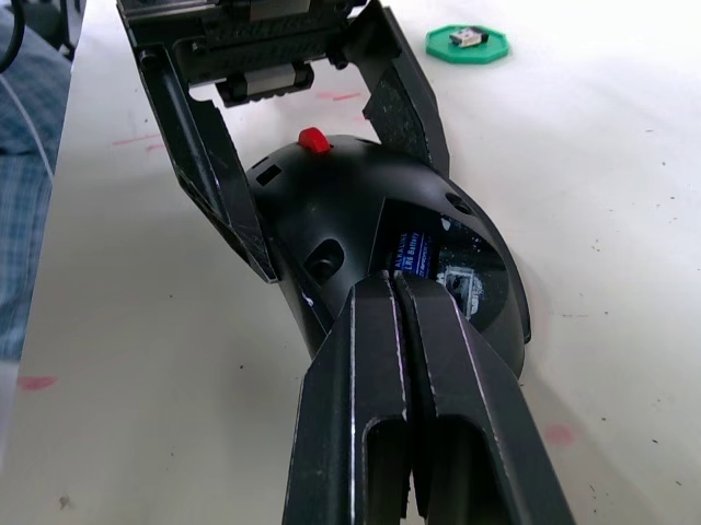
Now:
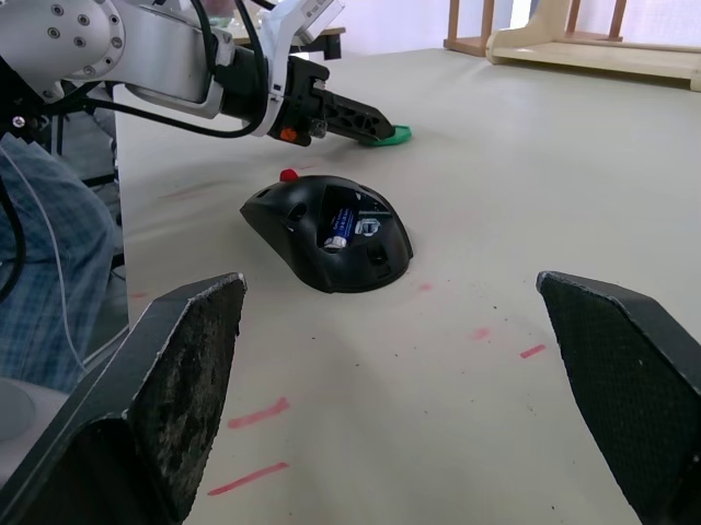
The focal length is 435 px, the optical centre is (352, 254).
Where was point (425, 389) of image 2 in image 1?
out of view
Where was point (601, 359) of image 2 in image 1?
on the gripper
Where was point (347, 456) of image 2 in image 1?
out of view
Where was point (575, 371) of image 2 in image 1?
on the gripper
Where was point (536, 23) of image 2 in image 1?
out of view
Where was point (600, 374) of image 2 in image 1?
on the gripper
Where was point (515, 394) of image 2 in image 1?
out of view
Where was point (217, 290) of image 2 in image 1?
on the gripper
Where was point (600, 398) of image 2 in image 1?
on the gripper
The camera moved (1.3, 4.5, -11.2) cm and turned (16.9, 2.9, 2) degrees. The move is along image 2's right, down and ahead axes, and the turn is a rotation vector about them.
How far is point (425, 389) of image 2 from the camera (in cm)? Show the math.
Same point in image 1: out of view, so can't triangulate
Estimated depth ≈ 14.0 cm
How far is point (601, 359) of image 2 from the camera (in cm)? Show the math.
Same point in image 1: it moves with the camera, so can't triangulate
Estimated depth ≈ 7.8 cm
